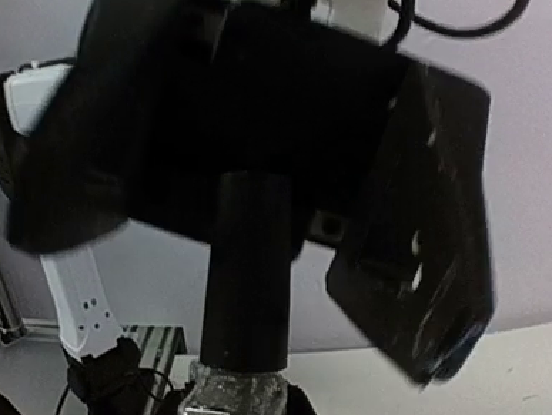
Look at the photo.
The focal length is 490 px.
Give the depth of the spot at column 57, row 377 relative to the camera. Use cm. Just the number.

68.1

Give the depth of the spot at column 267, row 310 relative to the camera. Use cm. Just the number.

8.1

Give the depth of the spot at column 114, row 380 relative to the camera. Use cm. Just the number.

53.9

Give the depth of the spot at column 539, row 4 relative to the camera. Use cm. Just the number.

55.5

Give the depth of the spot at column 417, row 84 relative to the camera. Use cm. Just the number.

11.4

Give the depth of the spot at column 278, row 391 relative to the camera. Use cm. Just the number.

8.3

